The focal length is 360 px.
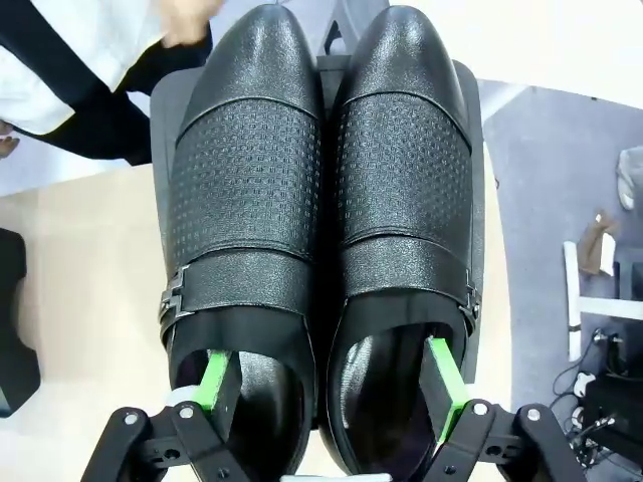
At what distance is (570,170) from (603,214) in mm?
264

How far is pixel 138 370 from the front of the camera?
0.301 m

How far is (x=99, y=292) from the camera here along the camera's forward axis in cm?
30.3

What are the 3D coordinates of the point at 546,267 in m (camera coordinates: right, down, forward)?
(0.869, 0.076, 1.234)

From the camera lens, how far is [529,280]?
1.226 metres

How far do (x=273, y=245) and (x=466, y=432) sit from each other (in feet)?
0.298

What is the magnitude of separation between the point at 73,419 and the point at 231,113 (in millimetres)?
359

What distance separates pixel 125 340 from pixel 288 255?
0.834 ft

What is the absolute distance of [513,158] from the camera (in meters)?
1.247

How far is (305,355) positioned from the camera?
0.422ft

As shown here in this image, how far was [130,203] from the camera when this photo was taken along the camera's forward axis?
1.018 feet

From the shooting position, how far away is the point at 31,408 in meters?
0.288

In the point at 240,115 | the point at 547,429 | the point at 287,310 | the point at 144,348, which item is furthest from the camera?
the point at 144,348

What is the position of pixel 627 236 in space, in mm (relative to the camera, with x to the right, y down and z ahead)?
(1414, -54, 1268)

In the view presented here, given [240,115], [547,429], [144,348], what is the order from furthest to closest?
[144,348]
[240,115]
[547,429]

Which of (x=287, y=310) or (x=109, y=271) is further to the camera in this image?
(x=109, y=271)

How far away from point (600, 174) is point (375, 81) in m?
1.681

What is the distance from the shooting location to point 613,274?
1.242 m

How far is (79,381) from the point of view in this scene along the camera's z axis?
0.295m

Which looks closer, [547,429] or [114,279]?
[547,429]

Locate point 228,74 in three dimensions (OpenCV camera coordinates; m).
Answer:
(-0.043, -0.079, 0.149)

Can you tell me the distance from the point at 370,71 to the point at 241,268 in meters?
0.111

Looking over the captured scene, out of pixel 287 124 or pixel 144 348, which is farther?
pixel 144 348
